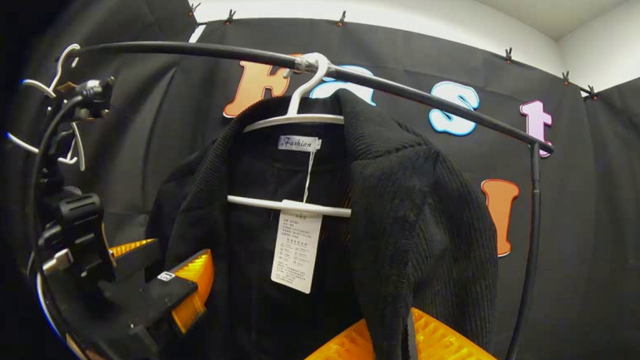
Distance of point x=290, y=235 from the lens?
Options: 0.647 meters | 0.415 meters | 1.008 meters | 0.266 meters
0.266 meters
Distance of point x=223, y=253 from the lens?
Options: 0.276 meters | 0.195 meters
0.276 meters
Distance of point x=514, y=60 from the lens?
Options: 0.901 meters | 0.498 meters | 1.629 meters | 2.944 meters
0.901 meters
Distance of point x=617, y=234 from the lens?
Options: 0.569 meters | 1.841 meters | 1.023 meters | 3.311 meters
0.569 meters
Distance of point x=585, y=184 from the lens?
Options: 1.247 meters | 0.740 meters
0.740 meters
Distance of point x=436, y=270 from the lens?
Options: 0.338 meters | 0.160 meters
0.160 meters
